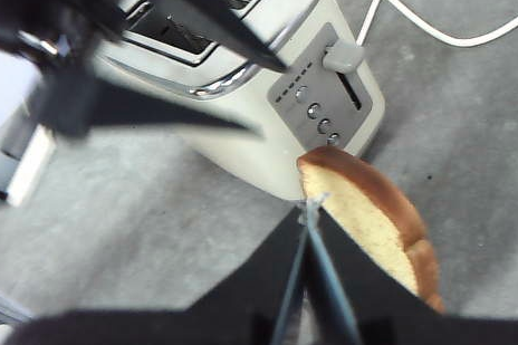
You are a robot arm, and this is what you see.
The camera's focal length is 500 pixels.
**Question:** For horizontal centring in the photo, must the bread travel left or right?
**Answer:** left

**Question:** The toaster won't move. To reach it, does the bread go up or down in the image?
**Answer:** up

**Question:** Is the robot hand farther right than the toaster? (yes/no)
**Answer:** Yes.

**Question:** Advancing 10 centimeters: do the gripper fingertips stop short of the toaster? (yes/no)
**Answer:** Yes.

